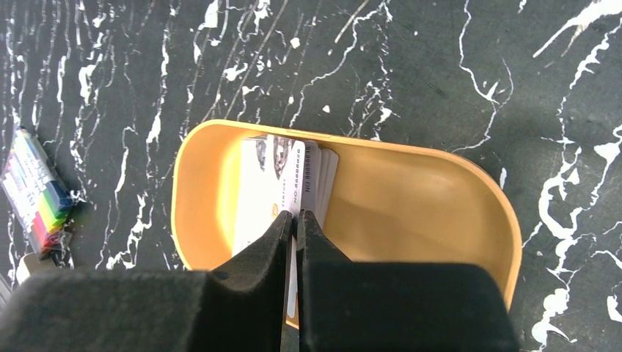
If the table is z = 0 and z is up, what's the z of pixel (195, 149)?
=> around 1.5 inches
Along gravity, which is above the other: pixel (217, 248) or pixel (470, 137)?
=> pixel (217, 248)
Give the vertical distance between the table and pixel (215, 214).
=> around 0.7 inches
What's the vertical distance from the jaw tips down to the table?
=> around 2.1 inches
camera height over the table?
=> around 6.9 inches
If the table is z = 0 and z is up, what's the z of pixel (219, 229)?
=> around 0.6 inches
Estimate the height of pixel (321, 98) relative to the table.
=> around 0.0 inches
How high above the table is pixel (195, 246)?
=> around 1.4 inches
